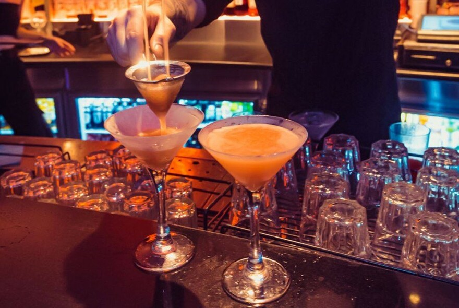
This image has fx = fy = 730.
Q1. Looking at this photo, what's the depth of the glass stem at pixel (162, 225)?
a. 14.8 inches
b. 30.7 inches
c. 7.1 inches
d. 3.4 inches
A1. b. 30.7 inches

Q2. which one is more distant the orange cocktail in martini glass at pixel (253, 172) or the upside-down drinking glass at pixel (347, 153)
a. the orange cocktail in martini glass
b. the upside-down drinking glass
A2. b. the upside-down drinking glass

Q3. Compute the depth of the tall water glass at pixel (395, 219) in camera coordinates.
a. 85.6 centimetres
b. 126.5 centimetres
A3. a. 85.6 centimetres

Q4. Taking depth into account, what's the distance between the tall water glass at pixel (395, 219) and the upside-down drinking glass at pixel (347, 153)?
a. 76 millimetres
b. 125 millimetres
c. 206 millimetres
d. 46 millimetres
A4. c. 206 millimetres

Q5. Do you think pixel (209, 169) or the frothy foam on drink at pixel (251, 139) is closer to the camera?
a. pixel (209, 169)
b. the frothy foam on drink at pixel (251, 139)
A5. b. the frothy foam on drink at pixel (251, 139)

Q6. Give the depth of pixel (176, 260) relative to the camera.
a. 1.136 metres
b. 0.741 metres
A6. b. 0.741 metres

